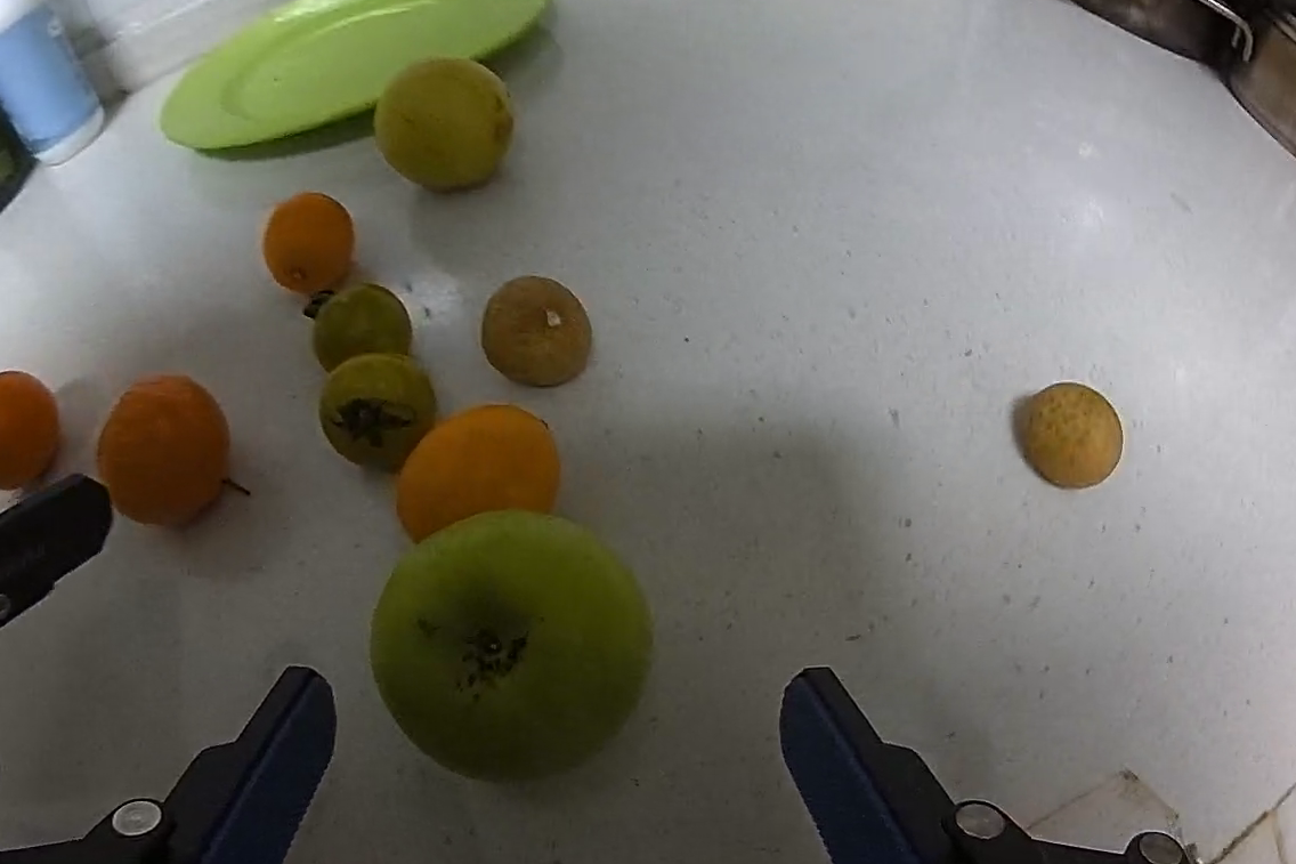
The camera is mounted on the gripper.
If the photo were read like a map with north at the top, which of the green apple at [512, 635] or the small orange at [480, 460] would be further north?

The small orange

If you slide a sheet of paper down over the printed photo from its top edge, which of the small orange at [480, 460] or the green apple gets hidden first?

The small orange

